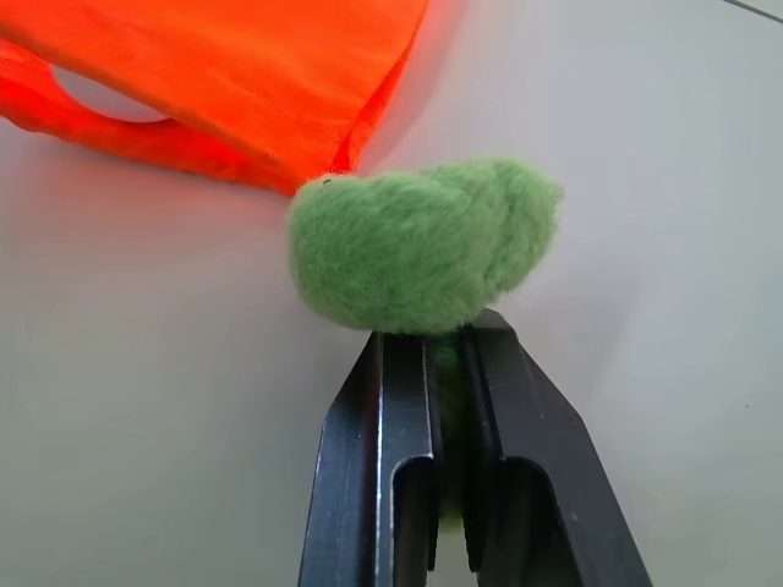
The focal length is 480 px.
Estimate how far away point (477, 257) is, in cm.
7.0
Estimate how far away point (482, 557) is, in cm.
6.5
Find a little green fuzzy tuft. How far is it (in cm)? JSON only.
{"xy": [423, 245], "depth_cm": 6.7}
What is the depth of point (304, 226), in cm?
7.4
